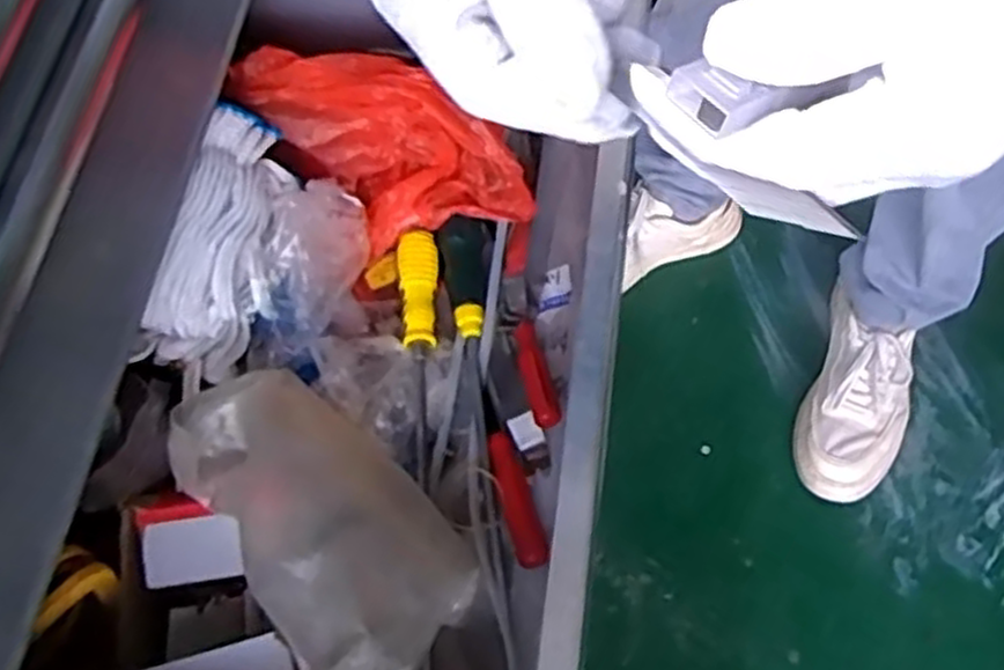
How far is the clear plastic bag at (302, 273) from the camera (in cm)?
63.1
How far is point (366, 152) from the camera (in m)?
0.64
